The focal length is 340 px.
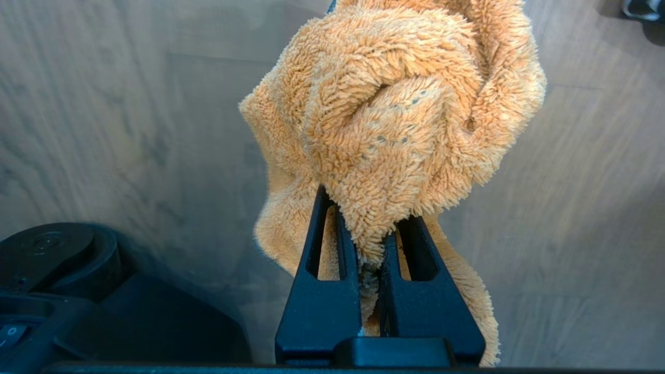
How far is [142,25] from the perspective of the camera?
36.2 centimetres

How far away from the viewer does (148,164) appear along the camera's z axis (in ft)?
1.418

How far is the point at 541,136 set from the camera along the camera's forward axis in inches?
15.96

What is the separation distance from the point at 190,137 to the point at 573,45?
0.451 metres

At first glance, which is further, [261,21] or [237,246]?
[237,246]

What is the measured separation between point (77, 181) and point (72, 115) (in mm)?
93

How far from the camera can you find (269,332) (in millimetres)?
560

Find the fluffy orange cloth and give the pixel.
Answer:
[394, 103]

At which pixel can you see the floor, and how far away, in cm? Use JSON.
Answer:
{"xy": [103, 103], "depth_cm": 40.0}

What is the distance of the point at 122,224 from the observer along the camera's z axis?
0.473 meters

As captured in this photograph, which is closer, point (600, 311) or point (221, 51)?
point (221, 51)

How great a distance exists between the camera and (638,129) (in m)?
0.400

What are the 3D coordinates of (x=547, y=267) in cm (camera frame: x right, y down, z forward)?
(31.4, 11.4, 49.0)

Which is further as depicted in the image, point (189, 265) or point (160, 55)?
point (189, 265)

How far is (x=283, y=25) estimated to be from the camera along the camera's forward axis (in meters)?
0.358

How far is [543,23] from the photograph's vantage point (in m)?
0.352

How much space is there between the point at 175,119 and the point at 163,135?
0.094 ft

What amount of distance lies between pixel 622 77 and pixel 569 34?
0.086m

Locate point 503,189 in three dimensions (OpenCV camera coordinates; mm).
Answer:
(221, 0, 437)
